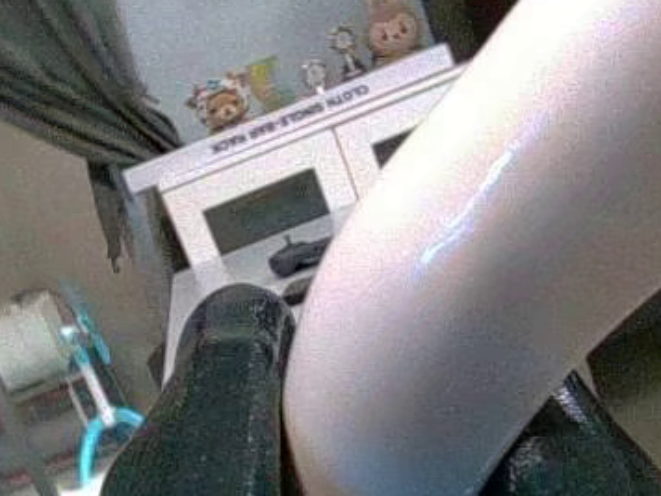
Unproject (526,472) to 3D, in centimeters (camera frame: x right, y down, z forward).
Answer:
(1.6, 1.9, 6.2)

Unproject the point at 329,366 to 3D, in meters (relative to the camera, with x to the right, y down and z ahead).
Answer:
(0.000, 0.010, 0.062)

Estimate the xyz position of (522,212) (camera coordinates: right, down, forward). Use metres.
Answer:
(0.015, -0.003, 0.060)

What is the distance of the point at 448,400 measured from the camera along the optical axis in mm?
63

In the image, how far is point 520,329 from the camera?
62 millimetres

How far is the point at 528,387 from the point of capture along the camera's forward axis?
64mm

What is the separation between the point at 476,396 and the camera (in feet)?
0.207

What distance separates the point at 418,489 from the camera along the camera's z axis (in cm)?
6.3

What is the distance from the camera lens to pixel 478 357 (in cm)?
6.2

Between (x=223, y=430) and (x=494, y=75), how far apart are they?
0.115 ft

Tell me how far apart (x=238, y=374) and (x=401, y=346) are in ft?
0.047

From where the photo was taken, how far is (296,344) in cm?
6.7

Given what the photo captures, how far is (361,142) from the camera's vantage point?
49.94 inches

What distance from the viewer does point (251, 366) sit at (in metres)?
0.065
